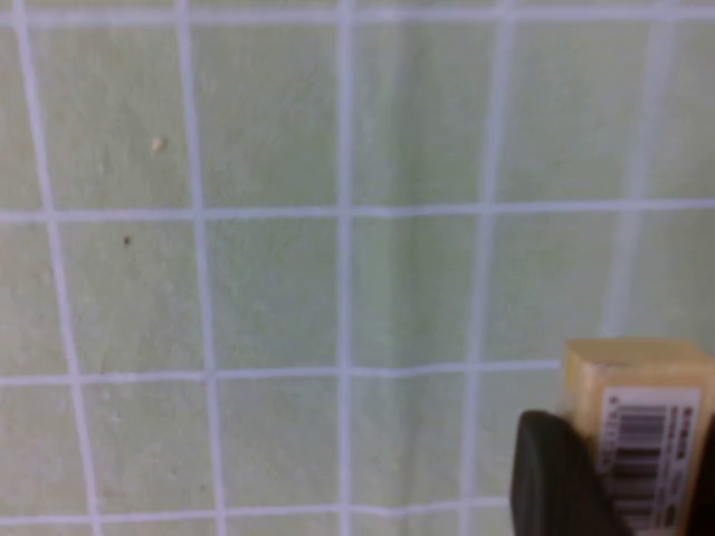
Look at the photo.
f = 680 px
1. Tell me the distance between the camera and the spot at <622, 365>. No need to be exact.
11 centimeters
2. Is the spot at <114, 265> less than 33 centimeters out from the lens? Write 1 for yes and 0 for no.
1
3. Please determine how far apart the spot at <167, 480> and the spot at <114, 265> are. No need to be exact.
7 centimeters
4. Report the depth value at the spot at <84, 203>. No need to be exact.
19 centimeters
5. How far are the spot at <84, 203> and the spot at <553, 355> from each other? No need to be exact.
15 centimeters
6. Range to the spot at <458, 517>? No need to be exact.
23 centimeters
